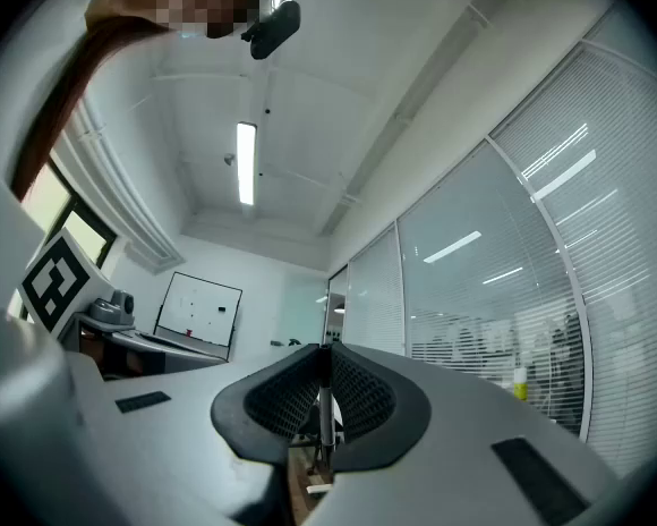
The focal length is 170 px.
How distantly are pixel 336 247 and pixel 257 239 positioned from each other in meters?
1.573

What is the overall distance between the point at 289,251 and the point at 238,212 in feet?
4.497

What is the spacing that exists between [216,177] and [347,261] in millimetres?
2634

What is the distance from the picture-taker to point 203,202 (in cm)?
297.1

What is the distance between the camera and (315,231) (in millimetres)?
3583

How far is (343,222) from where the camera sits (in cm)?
322.8

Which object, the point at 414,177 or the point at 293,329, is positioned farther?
the point at 293,329

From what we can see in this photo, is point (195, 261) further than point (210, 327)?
Yes

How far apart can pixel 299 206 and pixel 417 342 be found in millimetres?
2870

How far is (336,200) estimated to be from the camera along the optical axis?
2686 mm

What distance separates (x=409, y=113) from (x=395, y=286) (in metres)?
2.026

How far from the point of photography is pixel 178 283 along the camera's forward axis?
2208mm

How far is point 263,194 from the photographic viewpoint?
286.5 cm

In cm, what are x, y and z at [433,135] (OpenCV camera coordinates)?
(100.4, -121.8, 124.0)

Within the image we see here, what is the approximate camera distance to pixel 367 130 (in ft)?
5.404

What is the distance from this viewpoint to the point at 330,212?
118.16 inches

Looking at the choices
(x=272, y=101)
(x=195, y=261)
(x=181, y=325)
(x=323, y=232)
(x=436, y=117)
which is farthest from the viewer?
(x=323, y=232)

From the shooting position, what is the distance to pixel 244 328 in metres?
2.591

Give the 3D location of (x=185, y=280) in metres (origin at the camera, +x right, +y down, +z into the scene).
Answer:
(-2.270, 0.296, 2.263)

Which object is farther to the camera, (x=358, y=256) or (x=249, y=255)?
(x=249, y=255)

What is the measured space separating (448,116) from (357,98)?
39.24 inches

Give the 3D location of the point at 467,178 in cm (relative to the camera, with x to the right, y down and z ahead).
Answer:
(96.4, -58.1, 91.0)

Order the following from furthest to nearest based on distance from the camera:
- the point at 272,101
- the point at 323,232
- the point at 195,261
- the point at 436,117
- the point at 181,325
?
the point at 323,232 > the point at 195,261 > the point at 181,325 > the point at 272,101 > the point at 436,117
